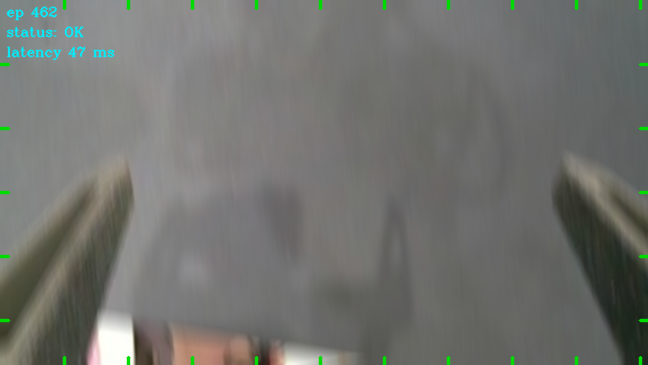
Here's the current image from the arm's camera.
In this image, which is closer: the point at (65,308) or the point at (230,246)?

The point at (65,308)

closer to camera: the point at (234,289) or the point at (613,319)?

The point at (613,319)

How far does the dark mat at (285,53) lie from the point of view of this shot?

10.2 inches

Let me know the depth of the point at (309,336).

10.4 inches

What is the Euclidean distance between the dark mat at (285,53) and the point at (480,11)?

3.9 inches

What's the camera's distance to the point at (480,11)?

10.8 inches

